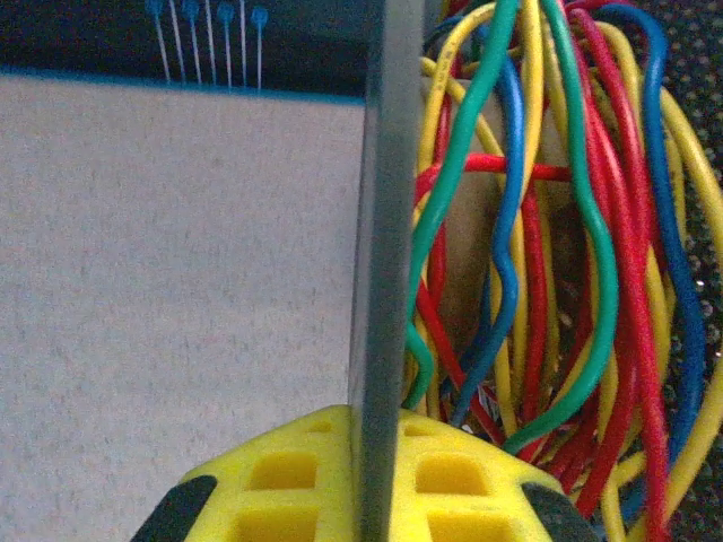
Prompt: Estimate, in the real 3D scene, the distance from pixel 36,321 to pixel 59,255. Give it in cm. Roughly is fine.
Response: 6 cm

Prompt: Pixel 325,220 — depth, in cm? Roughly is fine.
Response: 48 cm

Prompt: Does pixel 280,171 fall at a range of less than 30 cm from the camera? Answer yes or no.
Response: No

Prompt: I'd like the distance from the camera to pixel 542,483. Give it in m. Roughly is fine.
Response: 0.06 m

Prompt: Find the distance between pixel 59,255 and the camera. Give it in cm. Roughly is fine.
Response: 40 cm

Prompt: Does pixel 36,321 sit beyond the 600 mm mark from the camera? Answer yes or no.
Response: No

